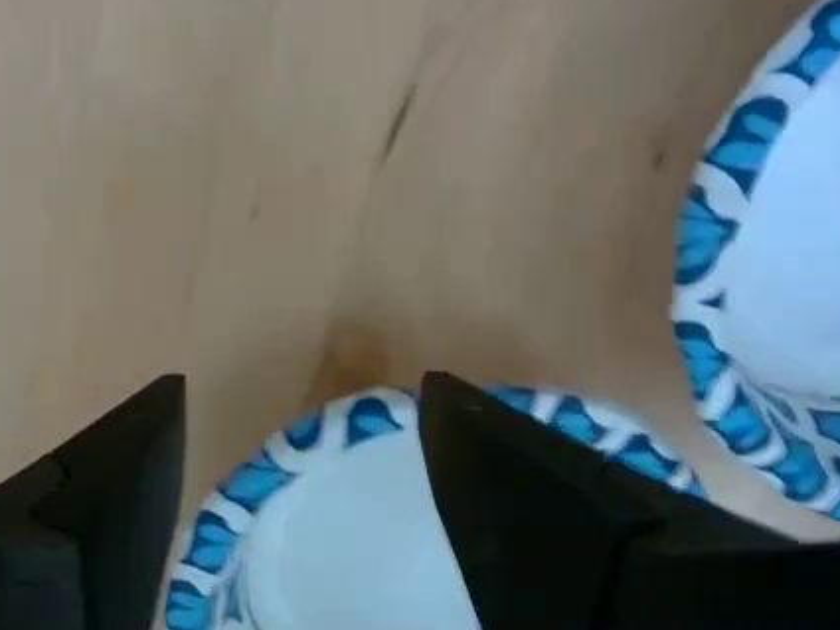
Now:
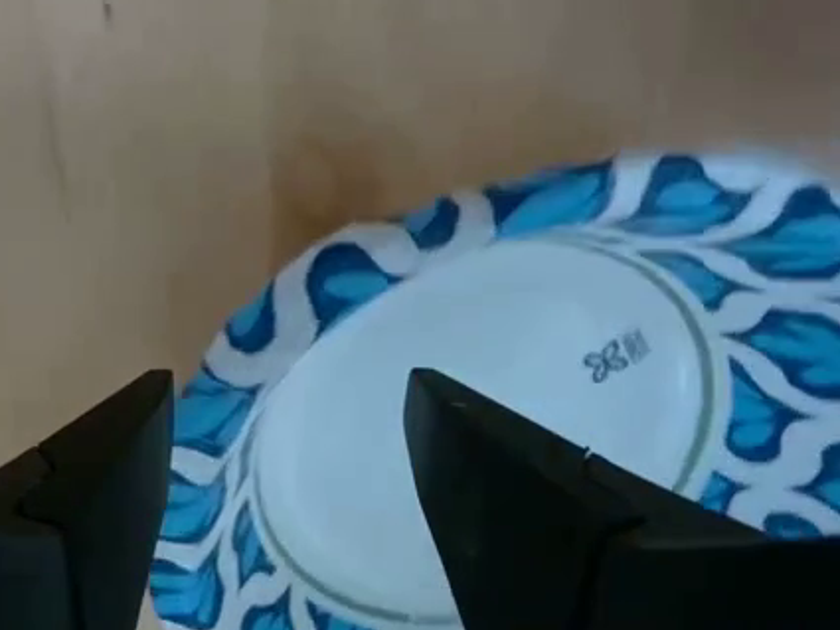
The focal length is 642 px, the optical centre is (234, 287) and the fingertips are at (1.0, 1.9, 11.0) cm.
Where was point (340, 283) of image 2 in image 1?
[366, 421]
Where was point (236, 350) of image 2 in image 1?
[290, 445]
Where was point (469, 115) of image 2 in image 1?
[456, 337]
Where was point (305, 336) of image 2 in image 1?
[335, 449]
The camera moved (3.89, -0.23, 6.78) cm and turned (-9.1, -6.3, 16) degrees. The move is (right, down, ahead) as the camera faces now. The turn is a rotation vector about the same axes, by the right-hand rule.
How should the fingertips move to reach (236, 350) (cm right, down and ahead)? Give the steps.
Same point in image 1: (290, 445)
Lens distortion: small
With the camera's turn undone = (290, 445) rotated by (9.1, 6.3, -16) degrees = (387, 312)
Shift in x = 387 − 236 = 151 px
Pixels from centre = 387 − 234 = 153 px
Depth = (focal length × move right − pixels from centre × move ahead) / shift = (642 × 3.89 − 153 × 6.78) / 151 = (2497.38 − 1037.34) / 151 = 1460.04 / 151 = 9.7 cm
Right of the camera = (x − centre x) × depth / focal length = (236 − 234) × 9.7 / 642 = 0.0 cm
Down from the camera = (y − centre y) × depth / focal length = (350 − 287) × 9.7 / 642 = 1.0 cm
From the fingertips = (right, down, depth) − fingertips = (0.0, 1.0, 9.7) − (1.0, 1.9, 11.0) = (-1.0, -0.9, -1.3) cm
Between the fingers? maybe
